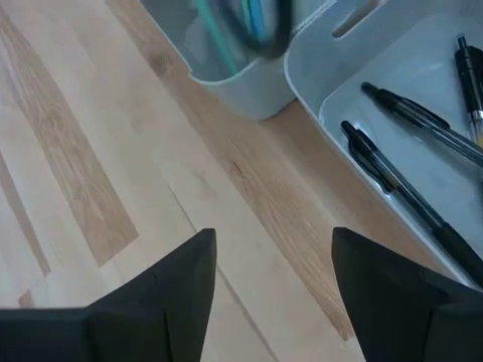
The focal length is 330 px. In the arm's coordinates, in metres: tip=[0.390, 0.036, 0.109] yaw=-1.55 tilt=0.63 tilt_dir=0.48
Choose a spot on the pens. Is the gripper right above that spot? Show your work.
Pens: at (466, 147)
Going straight down, the gripper lands at: (312, 243)
Offset right in the picture ≈ 0.094 m
Offset up in the picture ≈ 0.056 m
Picture right, in the arm's axes = (cos(yaw), sin(yaw)) = (cos(-1.55), sin(-1.55)) = (0.021, -1.000)
Picture up, in the arm's axes = (-sin(yaw), cos(yaw)) = (1.000, 0.021)
Move = offset right × picture right + offset up × picture up = 0.094 × (0.021, -1.000) + 0.056 × (1.000, 0.021) = (0.058, -0.093) m
Target = tip + move = (0.390, 0.036) + (0.058, -0.093) = (0.448, -0.057) m
Length of the move = √(0.058² + (-0.093)²) = 0.110 m
Lined up (within 0.02 m)? 0.110 ≥ 0.02, so no
